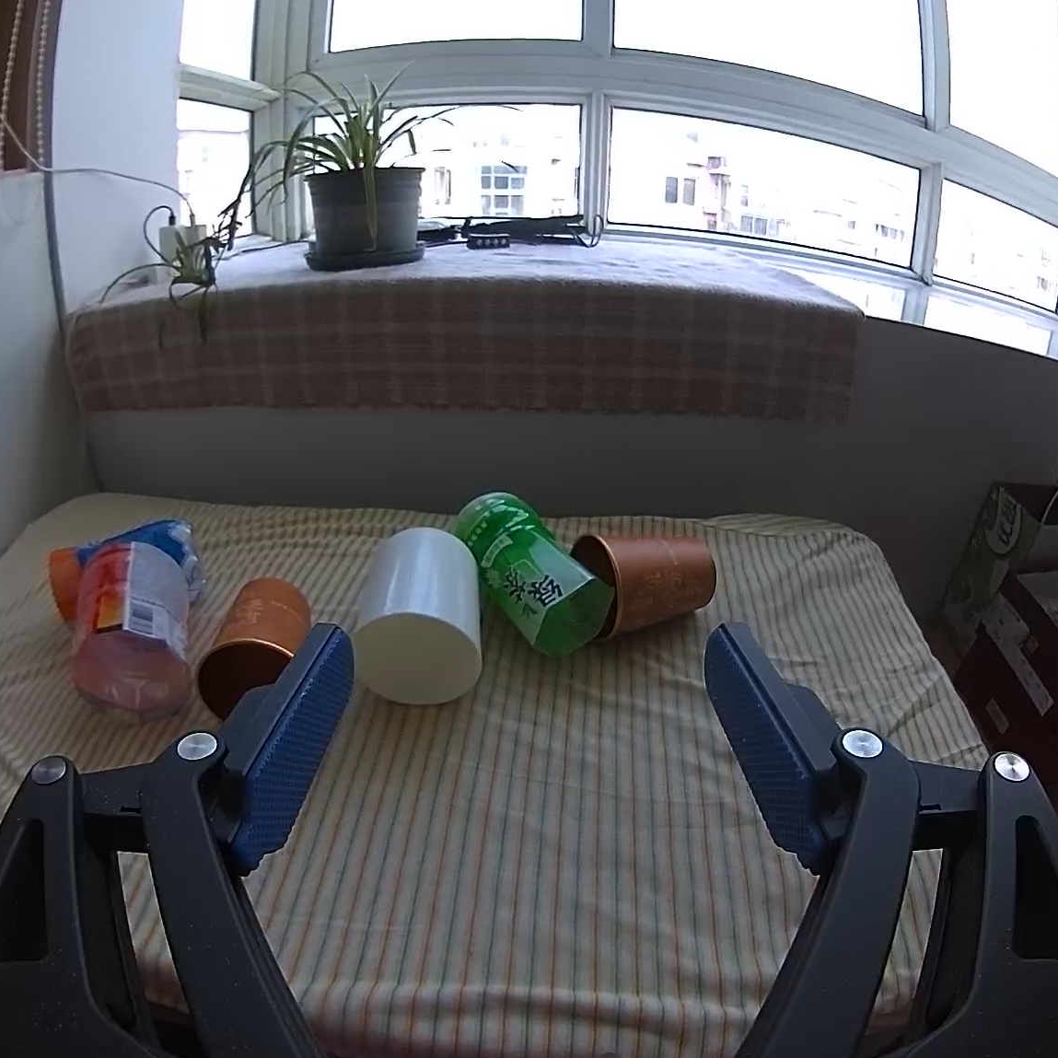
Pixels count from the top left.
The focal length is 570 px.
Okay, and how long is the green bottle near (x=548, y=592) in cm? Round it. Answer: 12 centimeters
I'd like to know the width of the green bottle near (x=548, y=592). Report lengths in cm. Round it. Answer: 5 centimeters
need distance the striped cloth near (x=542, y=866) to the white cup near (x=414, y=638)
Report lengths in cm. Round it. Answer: 13 centimeters
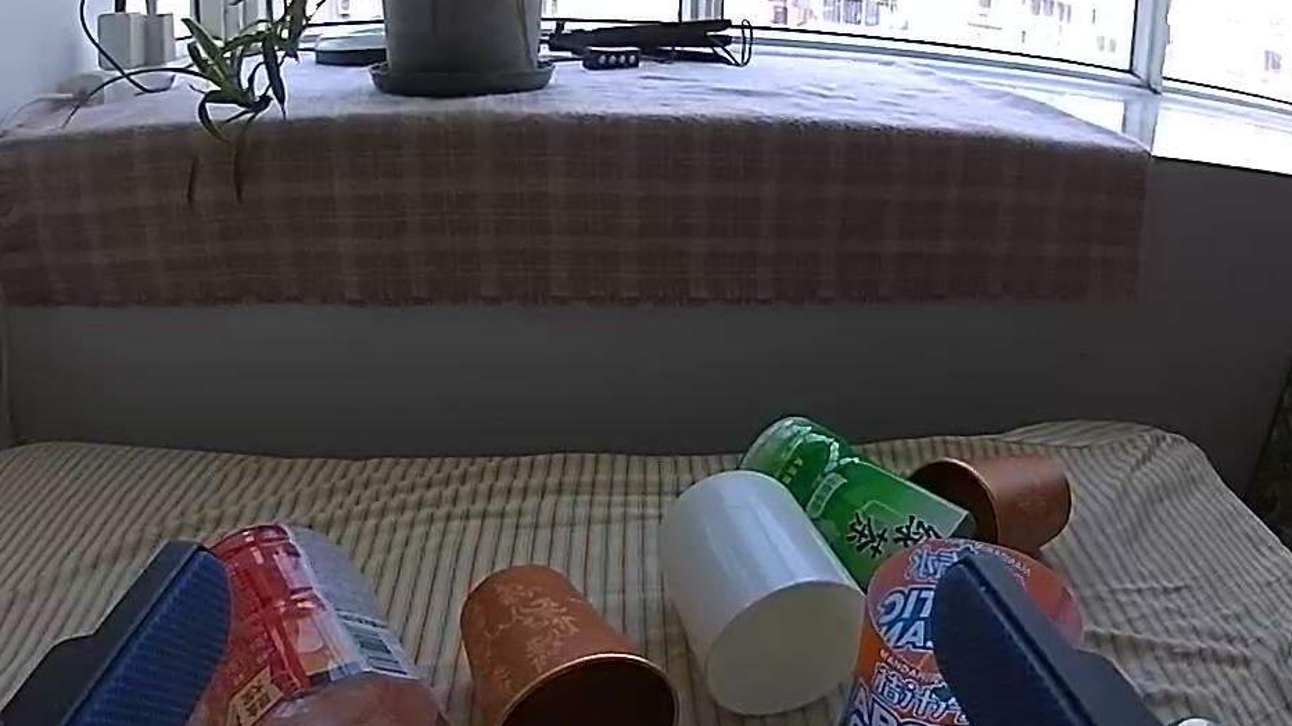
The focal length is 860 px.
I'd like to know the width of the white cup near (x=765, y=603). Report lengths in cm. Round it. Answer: 6 centimeters
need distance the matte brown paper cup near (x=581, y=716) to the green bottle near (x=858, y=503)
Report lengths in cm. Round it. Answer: 16 centimeters
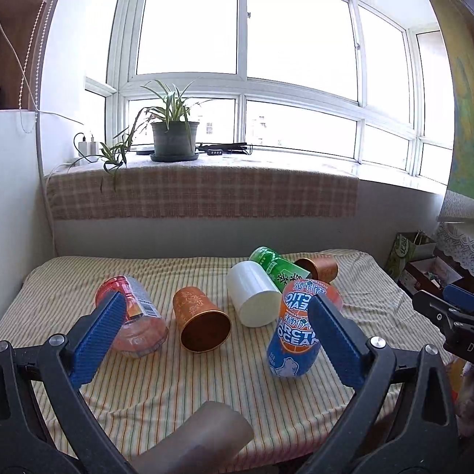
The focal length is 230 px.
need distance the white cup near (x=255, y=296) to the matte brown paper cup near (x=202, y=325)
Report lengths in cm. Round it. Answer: 8 centimeters
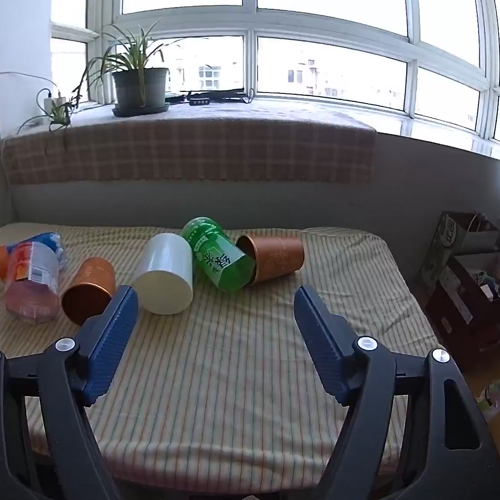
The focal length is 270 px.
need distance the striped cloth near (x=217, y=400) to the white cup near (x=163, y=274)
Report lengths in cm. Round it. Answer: 15 centimeters
